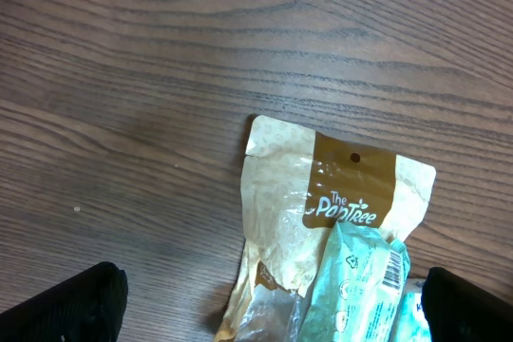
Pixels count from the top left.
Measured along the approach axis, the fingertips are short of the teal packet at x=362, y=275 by 8.0 centimetres.
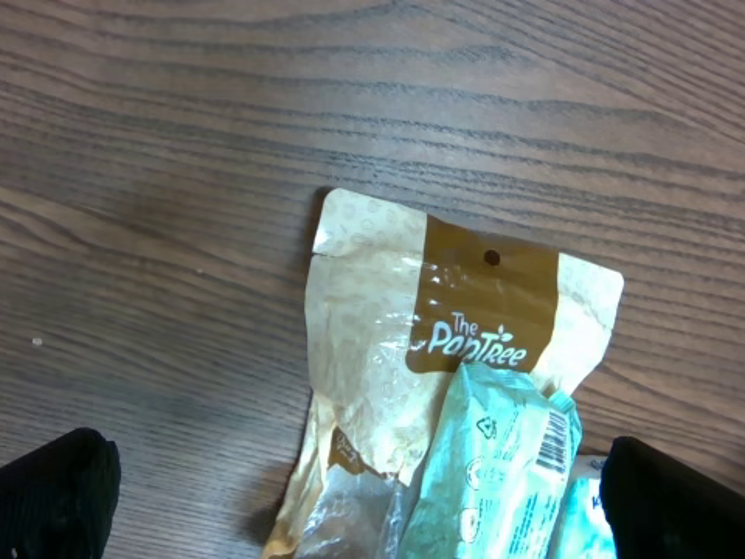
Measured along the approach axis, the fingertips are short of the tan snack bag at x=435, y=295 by 10.7 centimetres.
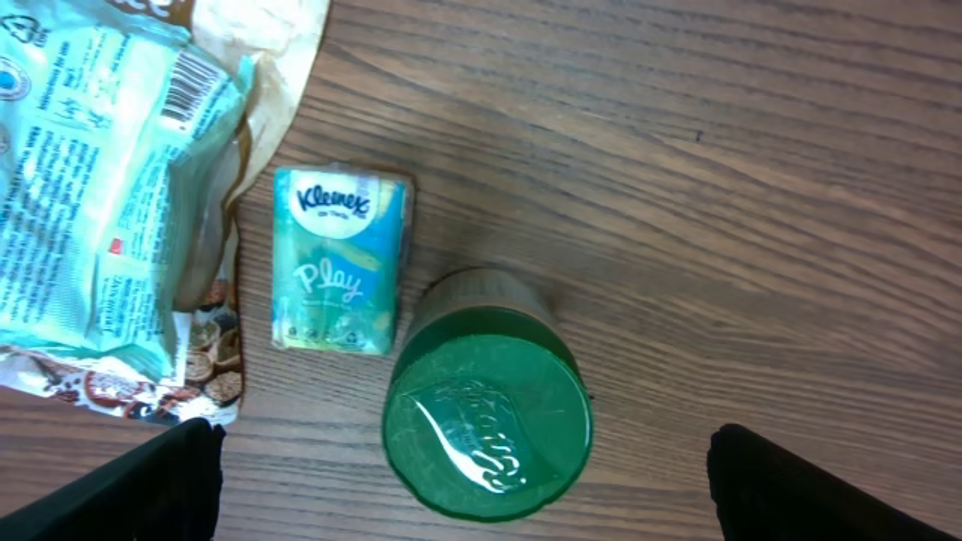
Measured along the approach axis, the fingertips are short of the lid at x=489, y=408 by 4.4 centimetres.
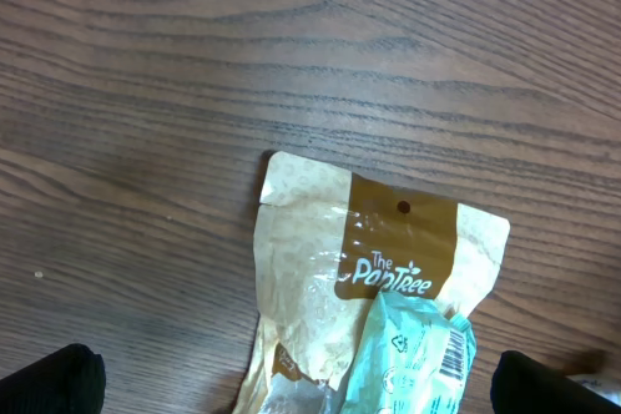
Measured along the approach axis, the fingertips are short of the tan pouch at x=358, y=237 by 10.7 centimetres.
